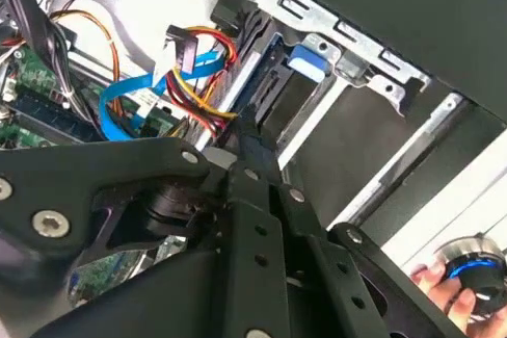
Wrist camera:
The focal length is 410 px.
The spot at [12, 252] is 11.4in above the table.
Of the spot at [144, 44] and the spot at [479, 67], the spot at [144, 44] is lower.
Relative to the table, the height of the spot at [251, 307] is 11.4in.
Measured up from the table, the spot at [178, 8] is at 0.0in.
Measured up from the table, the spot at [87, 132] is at 1.1in.
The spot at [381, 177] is 6.7in above the table.
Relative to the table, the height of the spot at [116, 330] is 11.7in.
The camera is 13.3in above the table.
